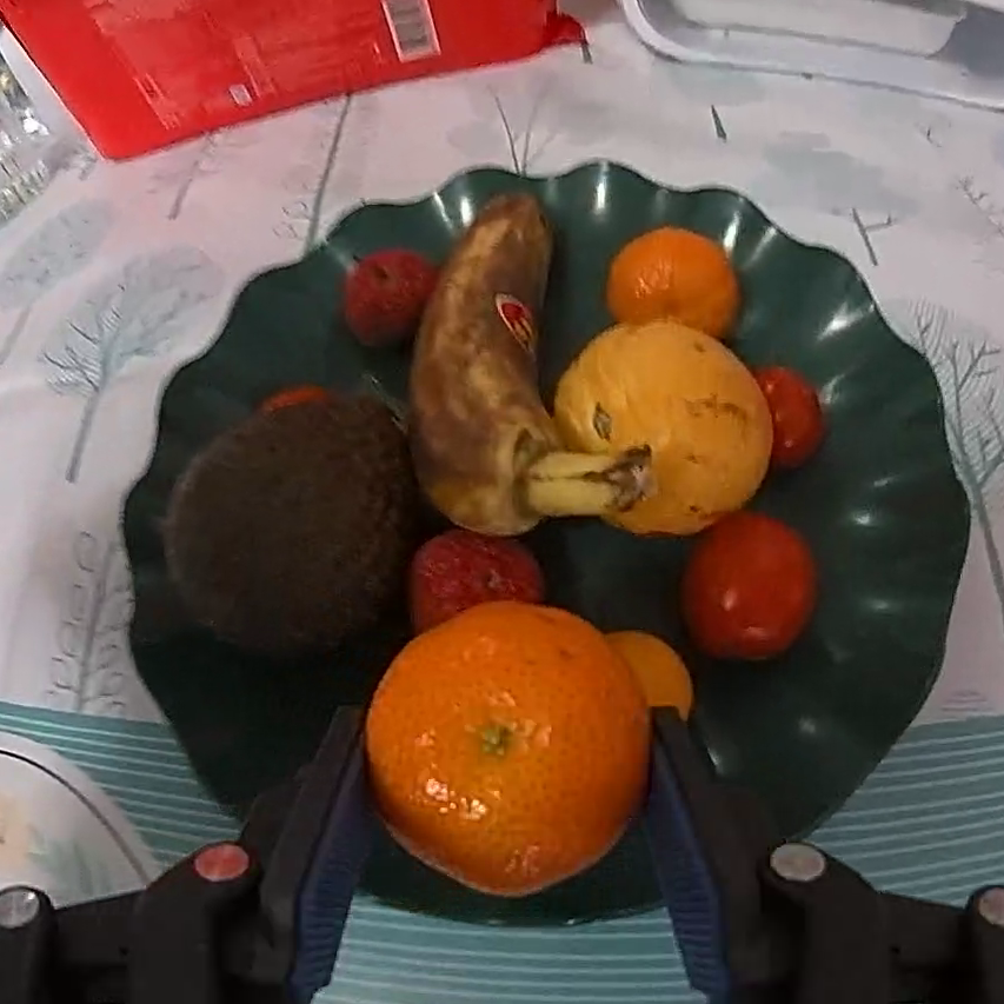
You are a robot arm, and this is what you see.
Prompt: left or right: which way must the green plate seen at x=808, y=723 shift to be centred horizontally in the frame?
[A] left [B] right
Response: [A]

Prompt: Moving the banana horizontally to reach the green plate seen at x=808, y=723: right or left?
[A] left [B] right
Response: [B]

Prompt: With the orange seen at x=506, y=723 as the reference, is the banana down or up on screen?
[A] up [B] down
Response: [A]

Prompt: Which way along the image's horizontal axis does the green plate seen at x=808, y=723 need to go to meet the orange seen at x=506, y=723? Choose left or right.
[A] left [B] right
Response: [A]

